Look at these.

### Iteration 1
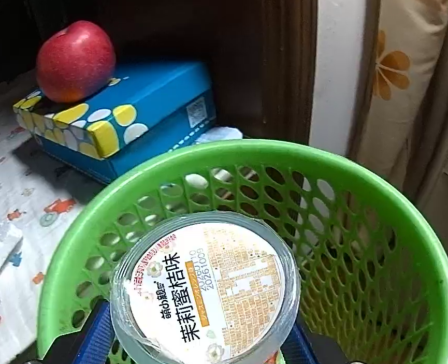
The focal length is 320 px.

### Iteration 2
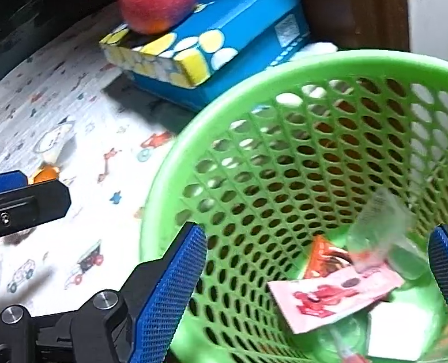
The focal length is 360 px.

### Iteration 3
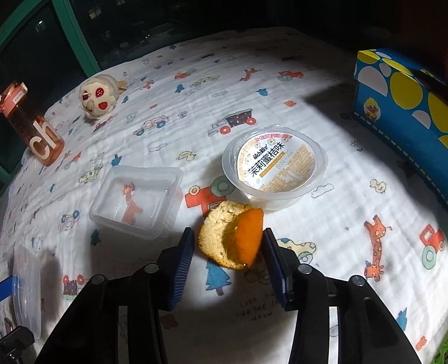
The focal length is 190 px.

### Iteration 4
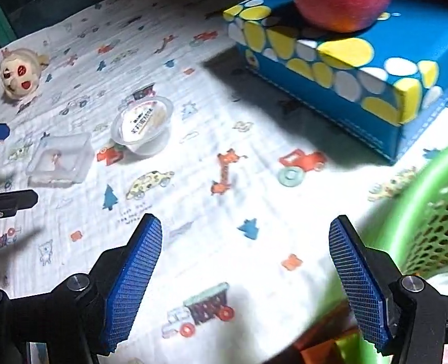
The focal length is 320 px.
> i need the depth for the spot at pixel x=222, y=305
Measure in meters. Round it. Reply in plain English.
Close to 0.21m.
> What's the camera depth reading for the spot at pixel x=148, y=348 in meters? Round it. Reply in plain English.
The depth is 0.20m.
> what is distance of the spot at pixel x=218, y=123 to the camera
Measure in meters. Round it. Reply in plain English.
About 0.32m from the camera.
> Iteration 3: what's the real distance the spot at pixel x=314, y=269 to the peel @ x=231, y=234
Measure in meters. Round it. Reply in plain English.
Roughly 0.06m.
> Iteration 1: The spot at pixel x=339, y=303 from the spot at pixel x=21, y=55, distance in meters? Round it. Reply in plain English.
Roughly 0.95m.
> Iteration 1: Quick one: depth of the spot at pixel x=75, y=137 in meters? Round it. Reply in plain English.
Around 0.27m.
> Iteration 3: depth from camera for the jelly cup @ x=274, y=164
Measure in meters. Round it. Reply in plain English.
It's about 0.13m away.
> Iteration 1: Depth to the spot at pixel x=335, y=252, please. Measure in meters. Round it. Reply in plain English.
Estimated at 0.29m.
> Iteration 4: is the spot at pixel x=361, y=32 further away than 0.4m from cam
no
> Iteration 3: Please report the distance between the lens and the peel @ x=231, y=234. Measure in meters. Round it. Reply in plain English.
I'd estimate 0.12m.
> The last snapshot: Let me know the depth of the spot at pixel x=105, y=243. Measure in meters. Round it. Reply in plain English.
0.27m from the camera.
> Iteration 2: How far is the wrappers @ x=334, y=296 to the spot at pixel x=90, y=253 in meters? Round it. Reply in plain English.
Straight line: 0.24m.
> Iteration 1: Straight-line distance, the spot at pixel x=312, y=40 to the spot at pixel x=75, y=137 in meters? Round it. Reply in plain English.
Roughly 0.27m in a straight line.
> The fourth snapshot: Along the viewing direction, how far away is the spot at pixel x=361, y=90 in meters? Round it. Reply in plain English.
The depth is 0.20m.
